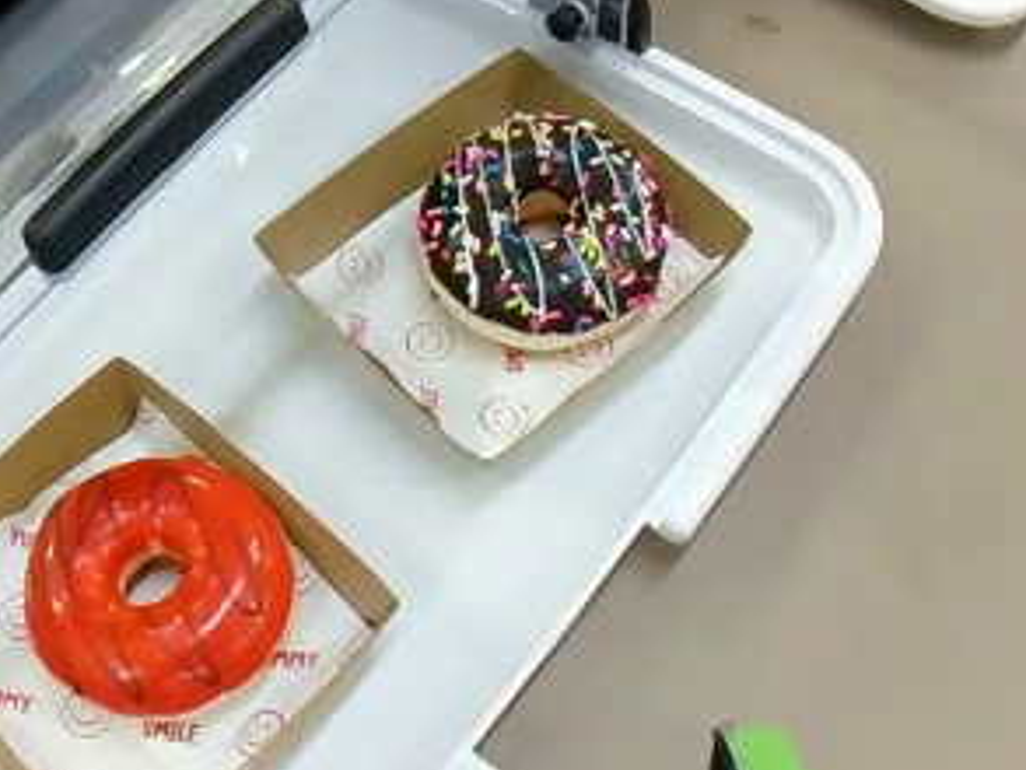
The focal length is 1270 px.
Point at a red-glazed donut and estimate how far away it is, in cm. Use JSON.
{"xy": [173, 656], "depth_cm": 39.8}
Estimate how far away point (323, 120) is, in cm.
52.5
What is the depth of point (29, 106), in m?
0.319
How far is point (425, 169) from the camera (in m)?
0.505
